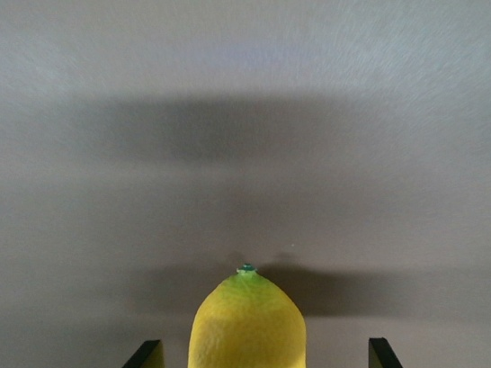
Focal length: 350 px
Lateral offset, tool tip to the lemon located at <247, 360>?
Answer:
left 0.007 m
